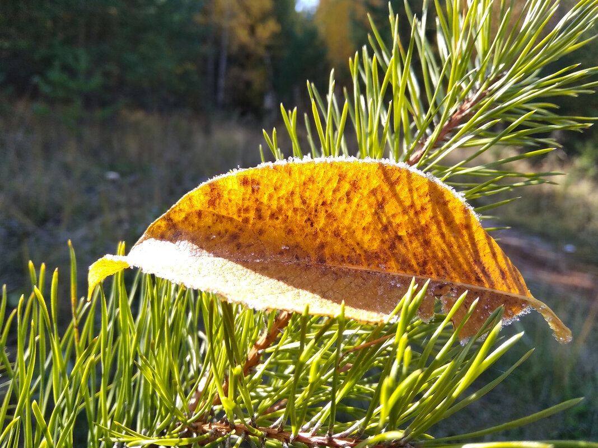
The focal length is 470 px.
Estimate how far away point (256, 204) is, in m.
0.08
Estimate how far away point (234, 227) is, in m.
0.08
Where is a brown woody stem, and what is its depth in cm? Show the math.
Location: (448, 126)
Endpoints: (407, 164), (487, 89)
Size in the image = √((487 − 407)² + (164 − 89)²) = 110 px
Real size ≈ 2.5 cm
Depth = focal length × real size ÷ size in the image = 470 × 2.5 ÷ 110 = 10.7 cm
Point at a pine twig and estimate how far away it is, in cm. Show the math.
Location: (250, 359)
Endpoints: (191, 413), (292, 314)
Size in the image = √((292 − 191)² + (413 − 314)²) = 141 px
Real size ≈ 3.1 cm
Depth = focal length × real size ÷ size in the image = 470 × 3.1 ÷ 141 = 10.3 cm
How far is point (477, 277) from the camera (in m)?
0.07
